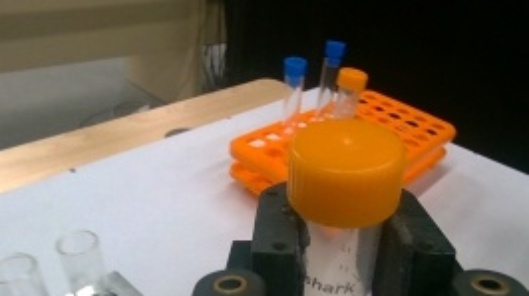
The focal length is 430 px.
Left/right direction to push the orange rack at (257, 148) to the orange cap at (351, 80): right.
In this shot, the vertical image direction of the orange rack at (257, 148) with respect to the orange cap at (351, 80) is down.
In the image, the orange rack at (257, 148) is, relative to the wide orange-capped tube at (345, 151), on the left.
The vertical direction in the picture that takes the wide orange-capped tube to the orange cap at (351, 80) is up.
